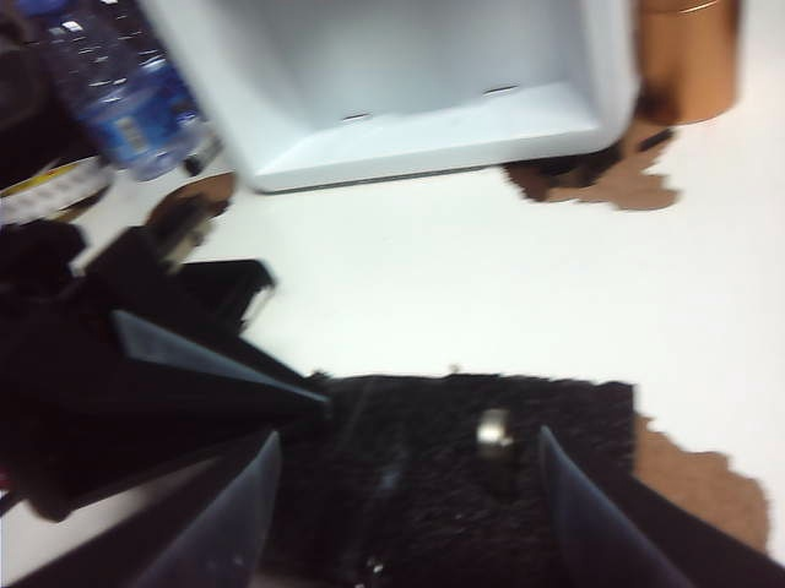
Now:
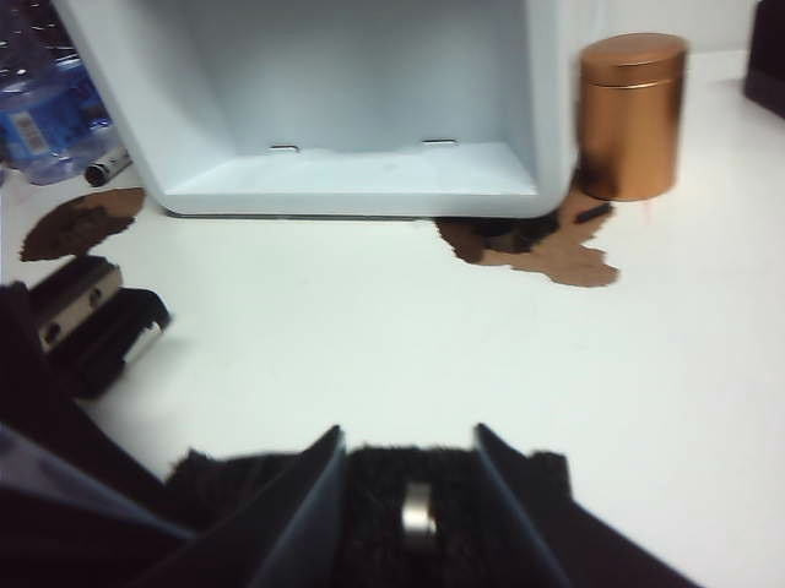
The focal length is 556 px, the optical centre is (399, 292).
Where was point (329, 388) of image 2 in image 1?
[419, 325]
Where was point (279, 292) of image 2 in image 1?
[366, 248]
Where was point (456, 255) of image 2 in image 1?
[525, 196]
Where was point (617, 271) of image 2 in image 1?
[681, 192]
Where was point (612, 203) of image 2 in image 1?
[673, 128]
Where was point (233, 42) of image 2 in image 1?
[300, 25]
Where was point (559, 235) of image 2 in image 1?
[623, 165]
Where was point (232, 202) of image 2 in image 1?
[315, 174]
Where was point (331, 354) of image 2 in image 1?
[418, 296]
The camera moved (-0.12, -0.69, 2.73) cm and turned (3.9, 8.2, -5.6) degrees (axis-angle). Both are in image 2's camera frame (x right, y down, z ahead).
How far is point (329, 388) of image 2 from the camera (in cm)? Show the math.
Same point in image 1: (419, 325)
Lens distortion: small
Without the rotation = (419, 325) rotated by (-3.9, -8.2, 5.6) degrees = (334, 361)
Shift in y = 361 - 388 = -27 px
Pixels from centre = 361 - 292 = 69 px
Depth = (focal length * move down - pixels from centre * move ahead) / shift = (556 * (-0.69) - 69 * 2.73) / (-27) = (-383.64 - 188.37) / (-27) = -572.01 / (-27) = 21.2 cm
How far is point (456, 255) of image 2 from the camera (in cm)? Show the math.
Same point in image 1: (525, 196)
Lens distortion: small
Without the rotation = (525, 196) rotated by (-3.9, -8.2, 5.6) degrees = (449, 245)
Shift in y = 245 - 255 = -10 px
Pixels from centre = 245 - 292 = -47 px
Depth = (focal length * move down - pixels from centre * move ahead) / shift = (556 * (-0.69) - (-47) * 2.73) / (-10) = (-383.64 - (-128.31)) / (-10) = -255.33 / (-10) = 25.5 cm
